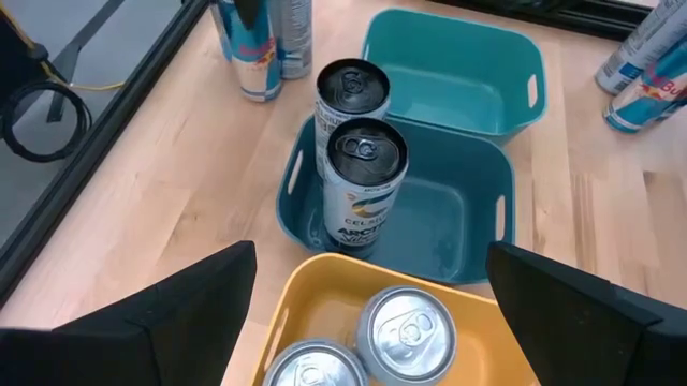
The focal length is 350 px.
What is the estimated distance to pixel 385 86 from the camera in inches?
10.11

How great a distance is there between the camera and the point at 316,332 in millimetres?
319

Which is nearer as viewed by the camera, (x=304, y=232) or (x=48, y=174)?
(x=304, y=232)

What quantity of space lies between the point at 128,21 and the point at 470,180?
6.429 ft

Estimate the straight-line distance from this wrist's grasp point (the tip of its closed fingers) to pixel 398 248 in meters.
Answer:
0.26

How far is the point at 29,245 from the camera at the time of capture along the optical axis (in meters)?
0.33

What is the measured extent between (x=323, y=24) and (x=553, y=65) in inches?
13.66

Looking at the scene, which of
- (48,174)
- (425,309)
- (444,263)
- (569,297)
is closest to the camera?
(569,297)

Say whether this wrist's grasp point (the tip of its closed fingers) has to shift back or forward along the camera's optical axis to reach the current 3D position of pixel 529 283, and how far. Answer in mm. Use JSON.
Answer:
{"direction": "back", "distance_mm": 21}

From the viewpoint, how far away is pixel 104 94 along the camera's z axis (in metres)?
1.47

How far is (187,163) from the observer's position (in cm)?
39.5

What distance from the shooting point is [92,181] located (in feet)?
1.24

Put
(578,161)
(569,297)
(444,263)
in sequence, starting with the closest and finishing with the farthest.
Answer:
(569,297), (444,263), (578,161)

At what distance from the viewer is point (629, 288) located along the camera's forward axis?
1.188 ft

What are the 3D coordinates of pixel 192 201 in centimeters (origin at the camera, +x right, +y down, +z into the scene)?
(-16.6, 0.5, 37.5)

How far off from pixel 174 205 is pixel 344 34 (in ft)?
1.11

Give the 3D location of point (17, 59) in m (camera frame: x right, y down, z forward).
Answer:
(-1.076, -0.449, 1.129)

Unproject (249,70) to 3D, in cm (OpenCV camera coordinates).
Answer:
(-10.8, -14.1, 38.6)

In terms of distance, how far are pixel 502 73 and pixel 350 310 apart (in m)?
0.36

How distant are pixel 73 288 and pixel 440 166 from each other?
1.258 ft

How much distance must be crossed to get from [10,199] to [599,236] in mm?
1714

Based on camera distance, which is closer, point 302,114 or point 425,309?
point 425,309

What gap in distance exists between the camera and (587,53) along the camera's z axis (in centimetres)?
52.9

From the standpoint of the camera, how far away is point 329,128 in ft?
0.84

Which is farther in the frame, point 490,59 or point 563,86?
point 563,86

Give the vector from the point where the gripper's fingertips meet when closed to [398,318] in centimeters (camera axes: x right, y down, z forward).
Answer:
(2.2, 5.6, 10.4)

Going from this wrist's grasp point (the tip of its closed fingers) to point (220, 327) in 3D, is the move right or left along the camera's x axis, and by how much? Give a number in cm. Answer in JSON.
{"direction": "left", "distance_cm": 4.0}
